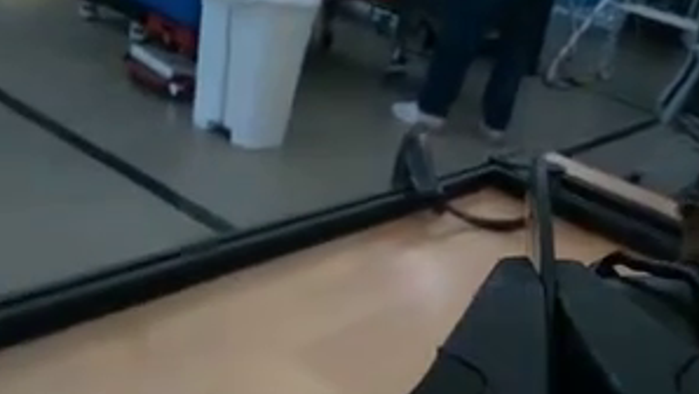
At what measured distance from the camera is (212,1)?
2.780m

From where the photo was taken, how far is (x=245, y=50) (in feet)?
9.065

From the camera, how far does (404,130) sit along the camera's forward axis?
3.441 m

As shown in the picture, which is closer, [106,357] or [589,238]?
[106,357]

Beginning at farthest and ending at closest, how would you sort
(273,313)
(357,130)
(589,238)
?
(357,130)
(589,238)
(273,313)

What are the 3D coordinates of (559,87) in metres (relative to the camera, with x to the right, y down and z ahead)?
(1.323, -0.686, 4.627)

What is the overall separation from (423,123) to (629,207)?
110.90 inches

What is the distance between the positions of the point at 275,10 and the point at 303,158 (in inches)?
21.78

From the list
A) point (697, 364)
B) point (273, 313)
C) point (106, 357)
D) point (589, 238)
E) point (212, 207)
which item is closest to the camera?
point (697, 364)

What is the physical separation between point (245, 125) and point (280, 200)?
1.596 ft

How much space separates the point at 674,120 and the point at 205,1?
1894mm

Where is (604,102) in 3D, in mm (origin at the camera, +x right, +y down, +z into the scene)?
(1565, -583, 4476)

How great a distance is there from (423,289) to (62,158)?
221.9 centimetres

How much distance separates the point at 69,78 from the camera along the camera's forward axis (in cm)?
327.5

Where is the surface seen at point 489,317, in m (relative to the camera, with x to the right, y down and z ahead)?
(0.016, 0.013, 0.084)

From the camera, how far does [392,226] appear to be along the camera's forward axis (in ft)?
2.025

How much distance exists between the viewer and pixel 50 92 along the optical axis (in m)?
3.090

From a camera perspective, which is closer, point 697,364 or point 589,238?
point 697,364

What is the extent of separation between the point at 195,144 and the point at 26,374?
2.509 m

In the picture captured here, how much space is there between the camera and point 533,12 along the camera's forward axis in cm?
332.7

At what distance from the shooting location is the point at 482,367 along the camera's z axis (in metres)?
0.072

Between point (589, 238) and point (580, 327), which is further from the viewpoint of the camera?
point (589, 238)

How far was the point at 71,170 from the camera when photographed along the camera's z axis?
2479 mm
